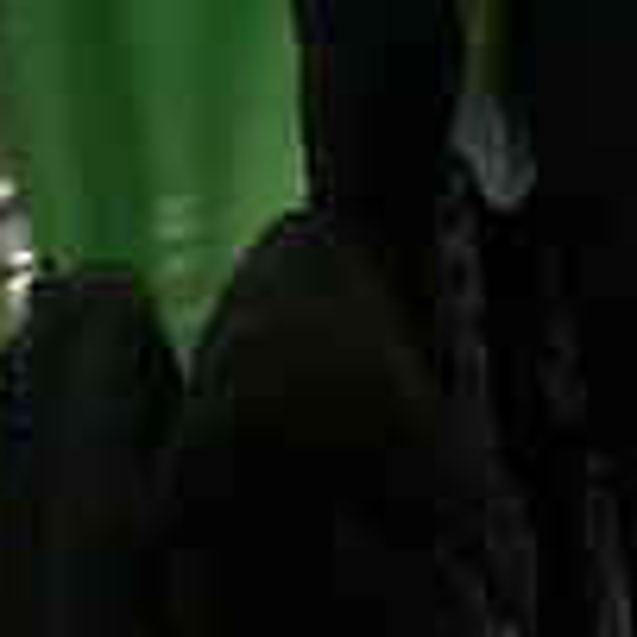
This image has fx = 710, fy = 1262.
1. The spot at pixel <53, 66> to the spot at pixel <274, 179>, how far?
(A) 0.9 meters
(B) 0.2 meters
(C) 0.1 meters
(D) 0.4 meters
(D)
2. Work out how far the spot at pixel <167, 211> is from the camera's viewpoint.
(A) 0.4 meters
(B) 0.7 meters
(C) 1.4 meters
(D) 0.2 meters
(C)
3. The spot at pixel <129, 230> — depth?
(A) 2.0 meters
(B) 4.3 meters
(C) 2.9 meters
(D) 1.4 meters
(D)
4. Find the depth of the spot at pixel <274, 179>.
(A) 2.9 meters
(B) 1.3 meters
(B)
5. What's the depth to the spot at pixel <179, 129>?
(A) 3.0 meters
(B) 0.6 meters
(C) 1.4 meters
(C)
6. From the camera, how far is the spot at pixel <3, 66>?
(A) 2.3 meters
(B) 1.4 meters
(B)
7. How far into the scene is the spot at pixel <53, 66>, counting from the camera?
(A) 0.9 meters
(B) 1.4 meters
(B)
